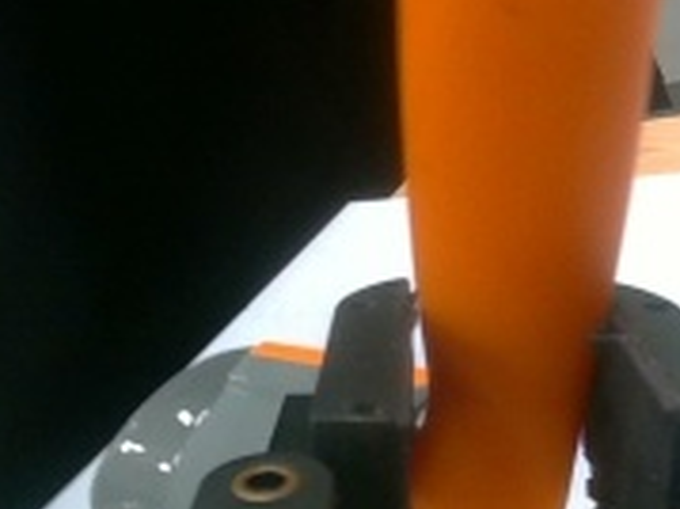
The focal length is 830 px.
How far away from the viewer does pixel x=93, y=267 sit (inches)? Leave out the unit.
41.5

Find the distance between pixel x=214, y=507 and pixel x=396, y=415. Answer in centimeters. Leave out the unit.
1.8

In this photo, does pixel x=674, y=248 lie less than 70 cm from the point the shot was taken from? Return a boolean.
true

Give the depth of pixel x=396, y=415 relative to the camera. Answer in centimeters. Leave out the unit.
7.5

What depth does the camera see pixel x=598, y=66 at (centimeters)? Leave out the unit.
7.9

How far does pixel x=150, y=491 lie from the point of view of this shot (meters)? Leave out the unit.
0.445

